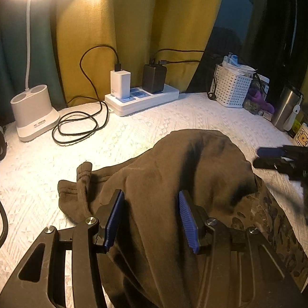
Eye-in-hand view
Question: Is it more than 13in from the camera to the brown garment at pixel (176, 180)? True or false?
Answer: false

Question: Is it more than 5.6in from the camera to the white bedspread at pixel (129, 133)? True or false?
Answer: true

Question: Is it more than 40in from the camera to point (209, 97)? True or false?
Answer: false

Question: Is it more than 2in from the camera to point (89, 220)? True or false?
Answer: true

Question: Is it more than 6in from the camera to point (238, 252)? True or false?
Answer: false

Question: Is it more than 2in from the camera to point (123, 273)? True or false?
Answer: true

